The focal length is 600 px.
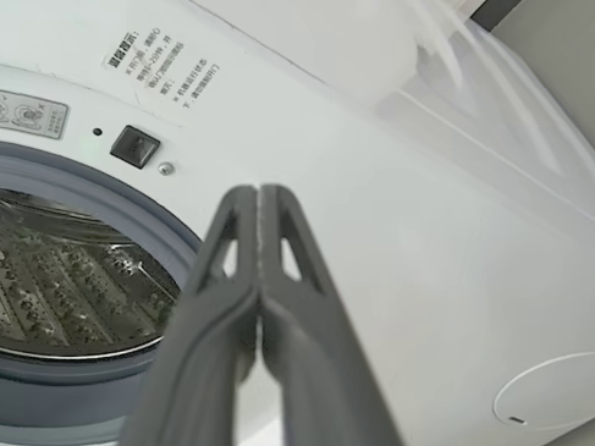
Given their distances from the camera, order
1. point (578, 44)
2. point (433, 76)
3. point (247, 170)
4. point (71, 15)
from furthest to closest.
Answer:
point (578, 44) → point (433, 76) → point (247, 170) → point (71, 15)

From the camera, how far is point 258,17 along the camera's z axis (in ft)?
1.011

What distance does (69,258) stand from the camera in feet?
2.789

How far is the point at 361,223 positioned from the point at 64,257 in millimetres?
609

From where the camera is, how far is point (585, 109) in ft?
2.439

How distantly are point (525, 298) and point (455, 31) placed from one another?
37.3cm

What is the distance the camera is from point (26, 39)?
10.61 inches

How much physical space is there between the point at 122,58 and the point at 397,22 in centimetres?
30.7

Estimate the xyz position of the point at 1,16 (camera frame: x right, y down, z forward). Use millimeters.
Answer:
(-137, -95, 261)

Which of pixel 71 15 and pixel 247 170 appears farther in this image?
pixel 247 170

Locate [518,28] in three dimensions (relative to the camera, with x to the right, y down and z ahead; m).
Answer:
(0.332, -0.294, 0.911)

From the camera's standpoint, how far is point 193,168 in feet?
1.160

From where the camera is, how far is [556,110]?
74.2 cm

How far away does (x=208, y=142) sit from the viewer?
0.318m

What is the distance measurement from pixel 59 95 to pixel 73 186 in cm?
6.3

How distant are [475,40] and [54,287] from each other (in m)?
0.634

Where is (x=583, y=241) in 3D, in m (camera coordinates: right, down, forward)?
(0.184, 0.011, 0.405)

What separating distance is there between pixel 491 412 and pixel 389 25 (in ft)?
1.096

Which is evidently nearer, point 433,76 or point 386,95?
point 386,95

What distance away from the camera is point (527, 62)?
86.7 cm

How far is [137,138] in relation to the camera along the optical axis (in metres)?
0.336

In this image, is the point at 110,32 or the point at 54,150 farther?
the point at 54,150

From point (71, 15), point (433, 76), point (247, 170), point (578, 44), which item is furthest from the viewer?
point (578, 44)
